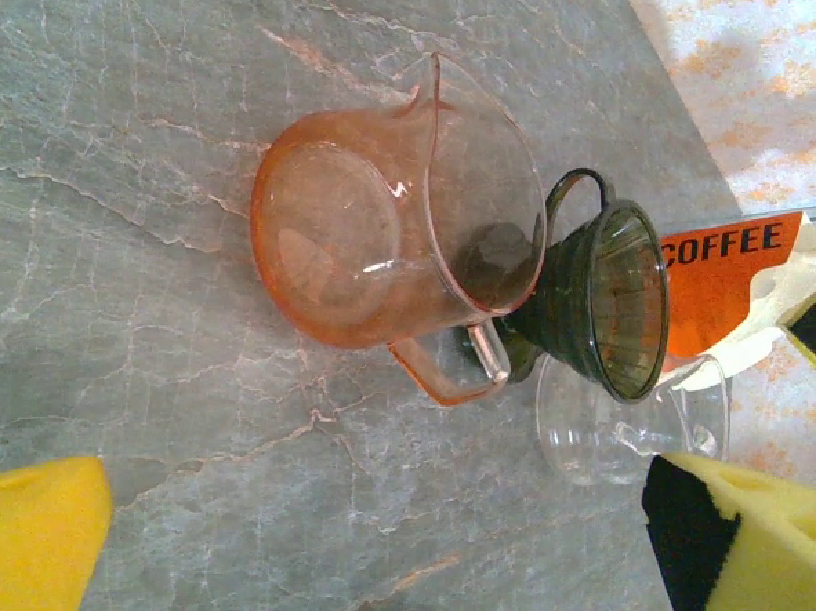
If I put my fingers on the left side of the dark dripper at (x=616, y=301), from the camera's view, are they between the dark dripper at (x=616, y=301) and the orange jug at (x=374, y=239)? yes
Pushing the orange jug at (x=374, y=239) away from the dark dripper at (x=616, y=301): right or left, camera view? left
